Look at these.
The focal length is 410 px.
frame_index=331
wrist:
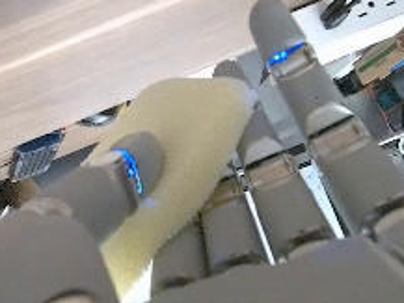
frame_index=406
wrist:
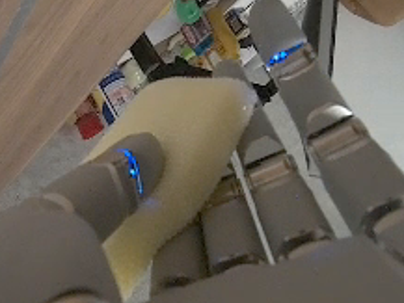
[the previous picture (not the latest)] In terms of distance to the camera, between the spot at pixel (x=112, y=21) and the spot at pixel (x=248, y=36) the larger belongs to the spot at pixel (x=248, y=36).
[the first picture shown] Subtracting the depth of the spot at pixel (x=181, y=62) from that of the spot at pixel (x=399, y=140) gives 1448 mm.
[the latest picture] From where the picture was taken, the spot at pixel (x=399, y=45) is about 2026 mm away.
